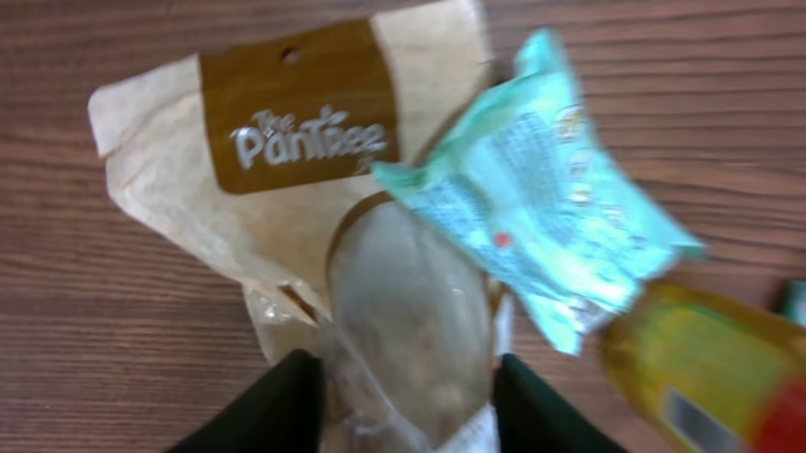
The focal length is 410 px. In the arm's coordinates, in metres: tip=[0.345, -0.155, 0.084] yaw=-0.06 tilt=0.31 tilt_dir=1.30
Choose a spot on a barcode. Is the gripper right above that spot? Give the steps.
Barcode: at (703, 432)
Going straight down, the gripper lands at: (392, 303)
Gap right in the image: about 0.106 m
Gap up in the image: about -0.041 m
Image right, in the arm's axes = (cos(yaw), sin(yaw)) = (cos(-0.06), sin(-0.06)) = (0.998, -0.060)
Image up, in the arm's axes = (-sin(yaw), cos(yaw)) = (0.060, 0.998)
Move = gap right * image right + gap up * image up = 0.106 * (0.998, -0.060) + (-0.041) * (0.060, 0.998) = (0.103, -0.047) m
Goal = tip + move = (0.345, -0.155) + (0.103, -0.047) = (0.448, -0.202) m
Distance to move = sqrt(0.103^2 + (-0.047)^2) = 0.113 m
Lined up (within 0.02 m)? 0.113 >= 0.02, so no
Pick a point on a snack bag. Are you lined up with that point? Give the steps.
Snack bag: at (522, 189)
Going straight down, the gripper lands at: (392, 303)
Gap right in the image: about 0.050 m
Gap up in the image: about 0.040 m
Image right, in the arm's axes = (cos(yaw), sin(yaw)) = (cos(-0.06), sin(-0.06)) = (0.998, -0.060)
Image up, in the arm's axes = (-sin(yaw), cos(yaw)) = (0.060, 0.998)
Move = gap right * image right + gap up * image up = 0.050 * (0.998, -0.060) + 0.040 * (0.060, 0.998) = (0.052, 0.037) m
Goal = tip + move = (0.345, -0.155) + (0.052, 0.037) = (0.397, -0.118) m
Distance to move = sqrt(0.052^2 + 0.037^2) = 0.064 m
Lined up (within 0.02 m)? 0.064 >= 0.02, so no
